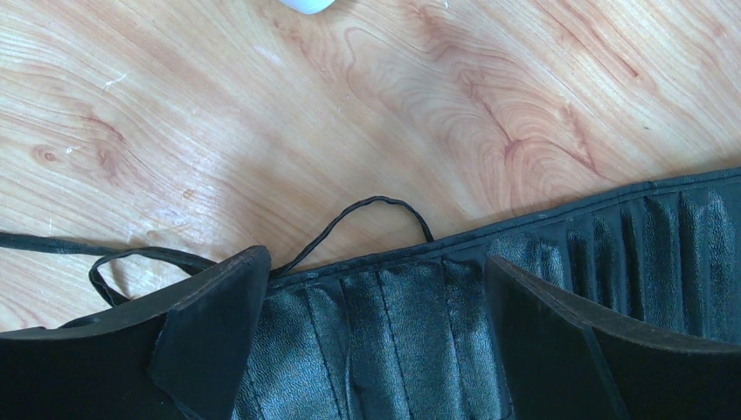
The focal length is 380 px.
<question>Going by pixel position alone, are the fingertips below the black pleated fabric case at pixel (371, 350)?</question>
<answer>No.</answer>
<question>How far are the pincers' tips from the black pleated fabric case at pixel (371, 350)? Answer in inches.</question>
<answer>Approx. 1.7in.</answer>
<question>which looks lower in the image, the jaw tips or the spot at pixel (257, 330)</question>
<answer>The spot at pixel (257, 330).</answer>
